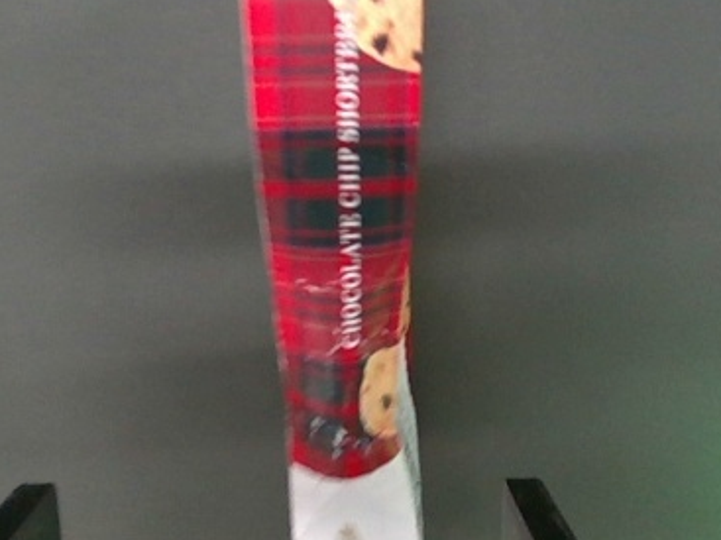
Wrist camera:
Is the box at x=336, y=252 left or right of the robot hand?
right
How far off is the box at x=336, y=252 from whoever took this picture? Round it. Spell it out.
twenty centimetres
